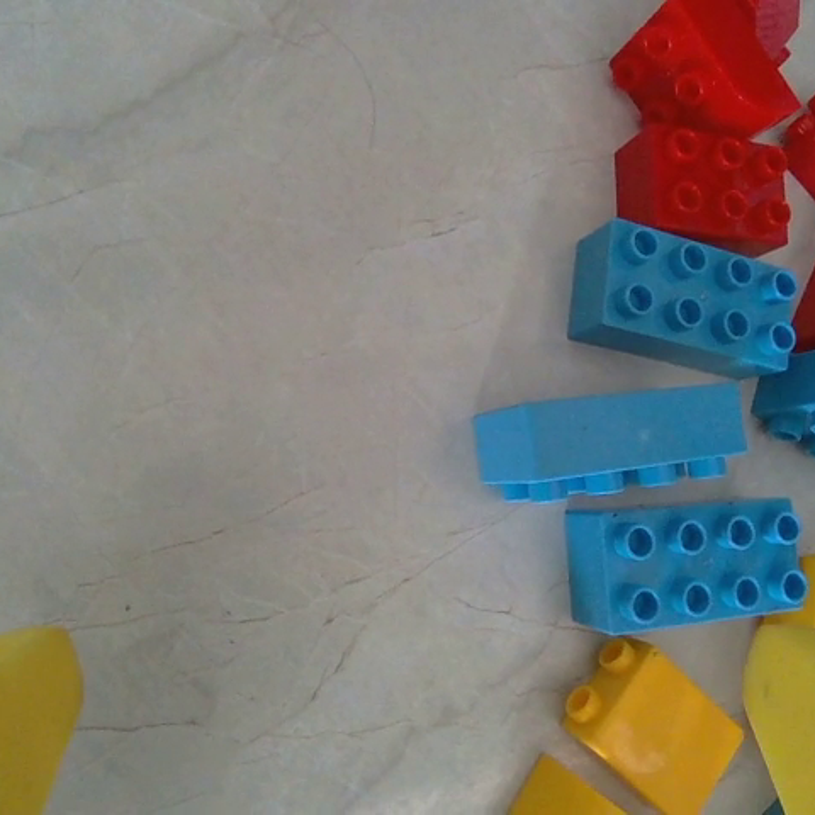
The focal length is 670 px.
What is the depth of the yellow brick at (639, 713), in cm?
17.3
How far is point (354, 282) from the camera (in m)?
0.181
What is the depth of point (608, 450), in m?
0.161
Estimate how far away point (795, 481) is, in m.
0.215
